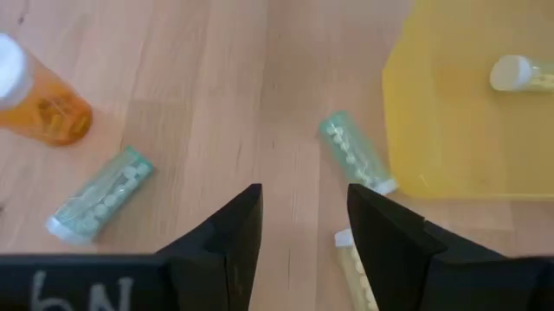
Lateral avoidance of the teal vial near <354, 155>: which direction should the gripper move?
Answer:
Left
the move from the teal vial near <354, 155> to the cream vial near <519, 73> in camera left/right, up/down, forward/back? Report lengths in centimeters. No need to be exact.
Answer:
Right 13 cm, up 6 cm, forward 2 cm
